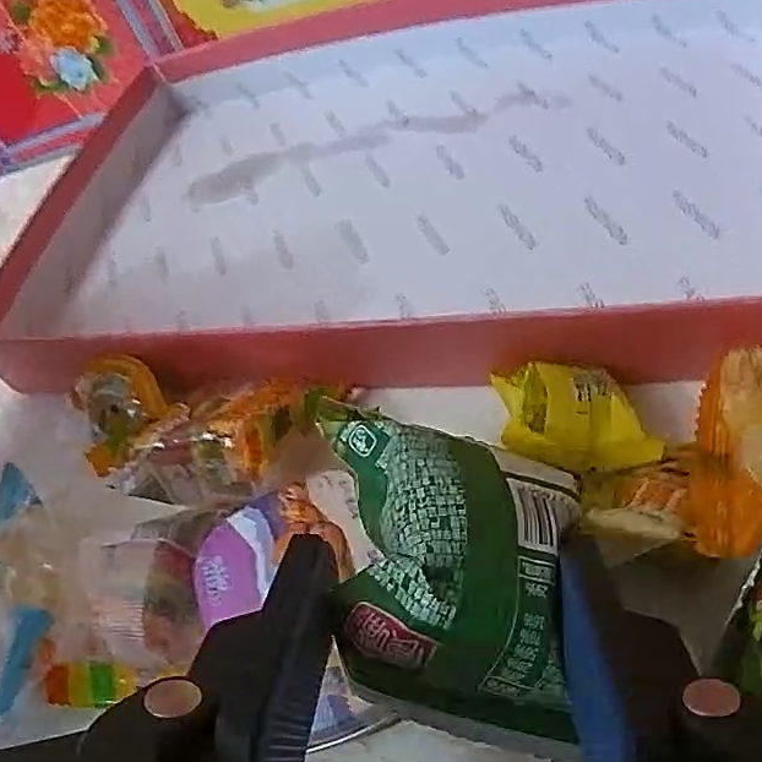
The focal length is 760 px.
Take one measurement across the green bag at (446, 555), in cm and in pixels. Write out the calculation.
True span ≈ 4.5 cm
Opposite edges: (444, 714), (449, 435)
Apparent span = sqrt((449 - 444)^2 + (714 - 435)^2) = 279 px
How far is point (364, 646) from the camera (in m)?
0.11
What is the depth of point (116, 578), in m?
0.16
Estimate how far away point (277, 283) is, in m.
0.24
